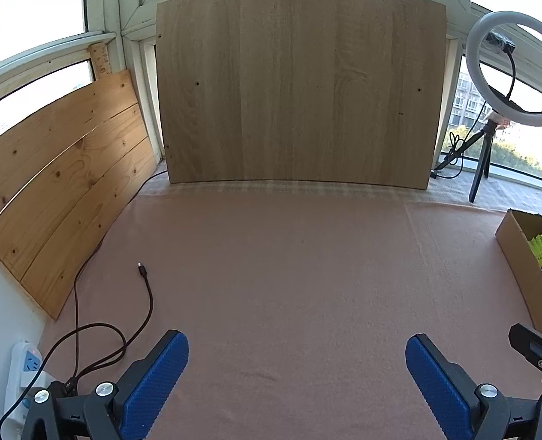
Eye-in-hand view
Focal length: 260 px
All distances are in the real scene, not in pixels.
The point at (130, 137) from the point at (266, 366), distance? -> 54.0cm.
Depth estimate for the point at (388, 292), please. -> 30.4cm.
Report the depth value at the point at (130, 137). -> 51.8cm.
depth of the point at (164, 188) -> 54.2cm.
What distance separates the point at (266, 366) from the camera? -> 24.5cm.
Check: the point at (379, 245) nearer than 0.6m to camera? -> Yes.
